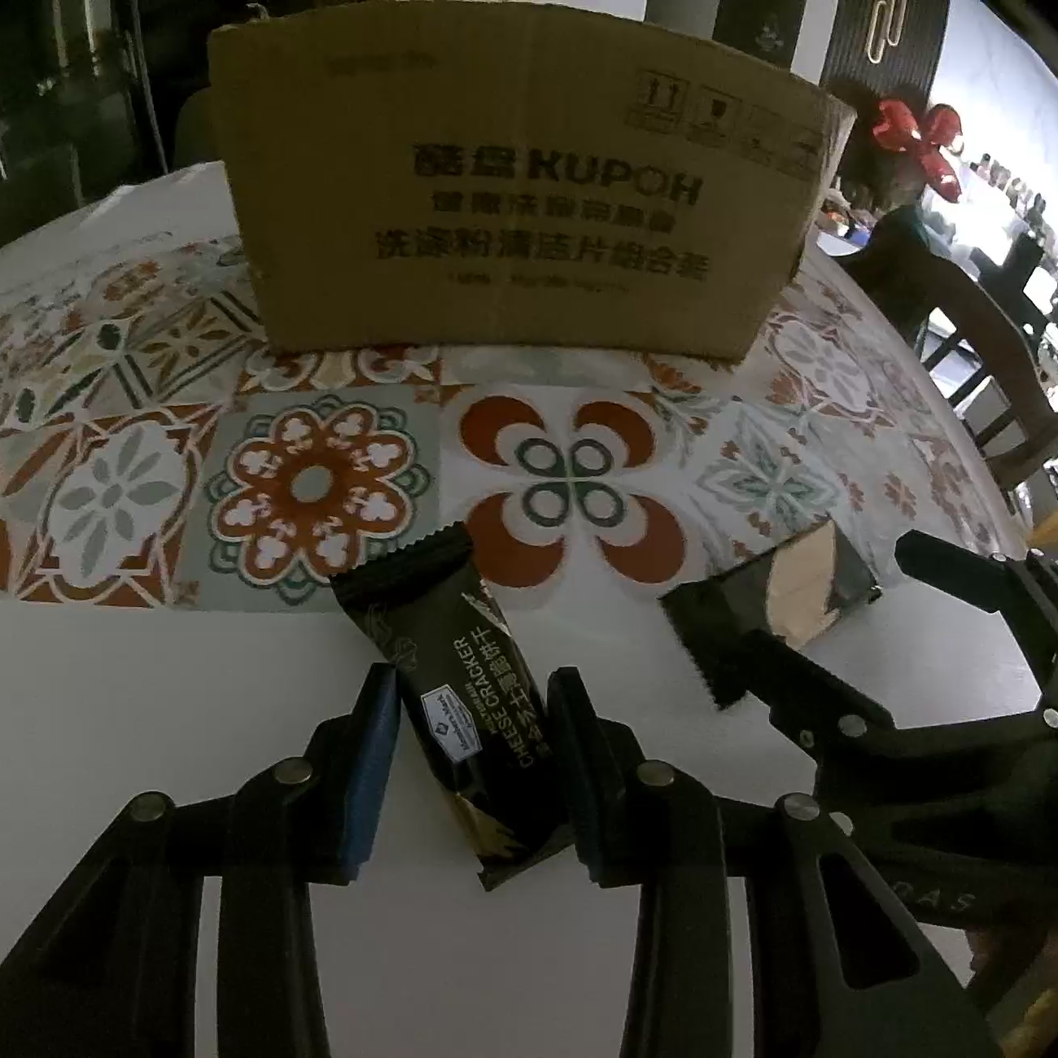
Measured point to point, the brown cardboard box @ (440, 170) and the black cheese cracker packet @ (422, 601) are 14.0 cm apart.
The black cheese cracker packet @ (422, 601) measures 3.0 cm across.
